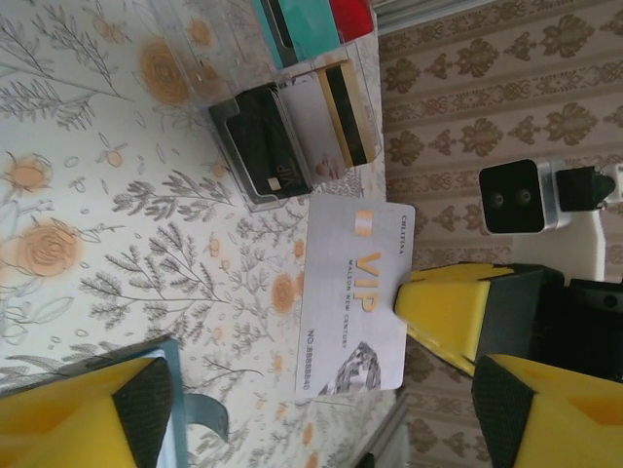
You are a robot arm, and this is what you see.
Subtracting the camera distance of the dark card at pixel column 263, row 146 from that of the whitish VIP credit card at pixel column 355, row 292, is the result positive or negative?
Negative.
Someone ordered these by distance from the lens, farthest first: the whitish VIP credit card at pixel column 355, row 292, then the dark card at pixel column 263, row 146. Is that wrong or correct?
Wrong.
If the picture loses rows of pixels from its top, does the dark card at pixel column 263, row 146 outlast the whitish VIP credit card at pixel column 355, row 292?
No.
